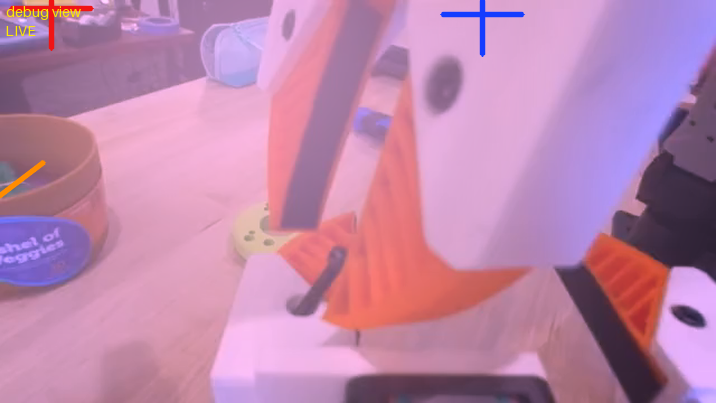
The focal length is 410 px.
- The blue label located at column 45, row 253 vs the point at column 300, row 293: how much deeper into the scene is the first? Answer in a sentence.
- The blue label located at column 45, row 253 is farther from the camera than the point at column 300, row 293 by 207 mm.
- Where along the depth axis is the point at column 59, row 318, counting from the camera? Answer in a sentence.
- Seen from the camera, the point at column 59, row 318 lies at a depth of 306 mm.
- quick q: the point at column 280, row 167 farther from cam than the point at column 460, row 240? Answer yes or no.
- Yes
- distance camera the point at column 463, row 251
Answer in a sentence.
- By my estimate, the point at column 463, row 251 is 61 mm from the camera.
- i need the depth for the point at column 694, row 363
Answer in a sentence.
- Along the camera's viewing axis, the point at column 694, row 363 is 87 mm out.
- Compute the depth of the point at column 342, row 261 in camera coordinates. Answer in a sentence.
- The point at column 342, row 261 sits 109 mm from the camera.
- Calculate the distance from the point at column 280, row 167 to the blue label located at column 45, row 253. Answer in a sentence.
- The distance from the point at column 280, row 167 to the blue label located at column 45, row 253 is 275 mm.
